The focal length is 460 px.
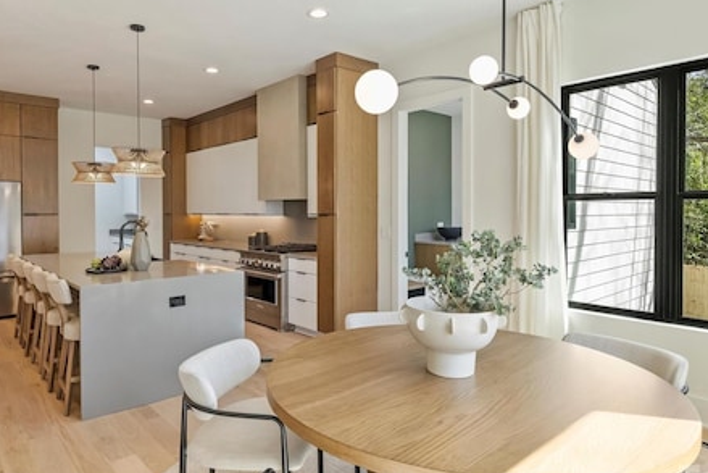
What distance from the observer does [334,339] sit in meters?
2.01

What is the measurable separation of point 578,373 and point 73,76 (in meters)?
5.61

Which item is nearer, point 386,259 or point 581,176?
point 581,176

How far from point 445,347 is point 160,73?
186 inches

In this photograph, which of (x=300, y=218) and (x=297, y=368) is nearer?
(x=297, y=368)

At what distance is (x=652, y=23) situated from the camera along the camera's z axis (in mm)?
3033

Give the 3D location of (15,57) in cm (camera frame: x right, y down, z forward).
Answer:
(-334, -176, 424)

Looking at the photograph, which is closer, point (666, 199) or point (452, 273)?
point (452, 273)

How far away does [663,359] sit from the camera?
6.36ft

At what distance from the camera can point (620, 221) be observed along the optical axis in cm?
342

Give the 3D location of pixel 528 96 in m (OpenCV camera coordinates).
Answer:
(1.31, -1.07, 3.51)

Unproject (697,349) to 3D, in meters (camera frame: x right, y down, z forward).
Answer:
(2.13, 0.69, 3.01)

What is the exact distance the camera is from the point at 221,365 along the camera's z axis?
191 centimetres

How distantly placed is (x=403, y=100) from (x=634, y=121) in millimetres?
1981

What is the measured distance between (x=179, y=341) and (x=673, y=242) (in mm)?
3511

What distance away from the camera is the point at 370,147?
4.69 meters

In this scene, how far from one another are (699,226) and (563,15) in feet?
5.70

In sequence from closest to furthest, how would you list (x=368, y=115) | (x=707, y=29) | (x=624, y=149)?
1. (x=707, y=29)
2. (x=624, y=149)
3. (x=368, y=115)

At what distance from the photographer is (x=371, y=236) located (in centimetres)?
474

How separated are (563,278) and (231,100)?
482 cm

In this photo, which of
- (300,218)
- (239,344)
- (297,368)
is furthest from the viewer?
(300,218)

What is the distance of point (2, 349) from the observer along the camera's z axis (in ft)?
14.4

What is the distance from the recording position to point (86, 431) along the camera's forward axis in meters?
2.80
